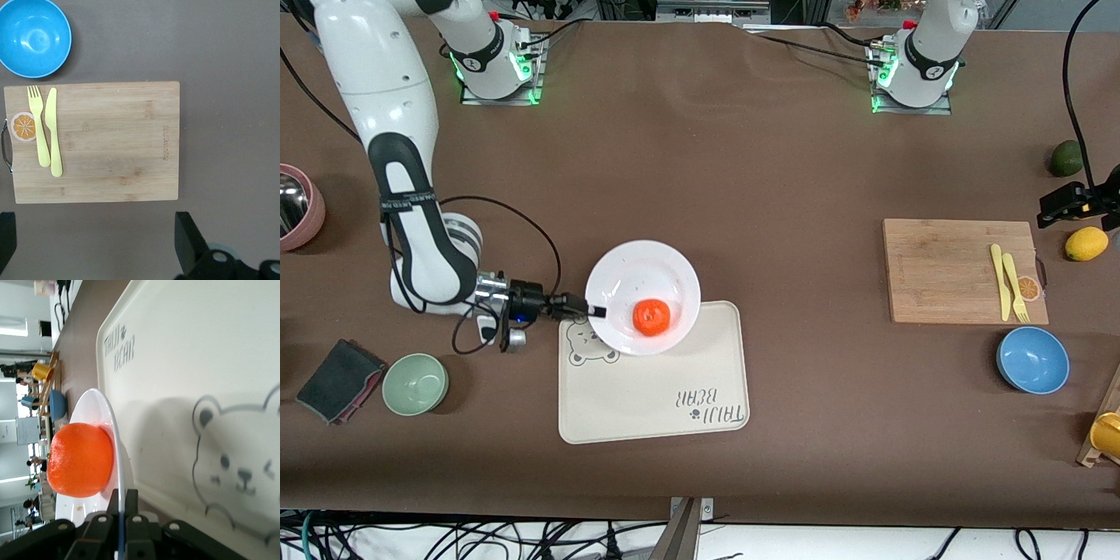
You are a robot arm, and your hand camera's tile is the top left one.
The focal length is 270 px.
true width of the cutting board seen at (111, 148) (centimetres): 32.4
the cutting board seen at (111, 148) distance from viewpoint (centimetres): 52.4
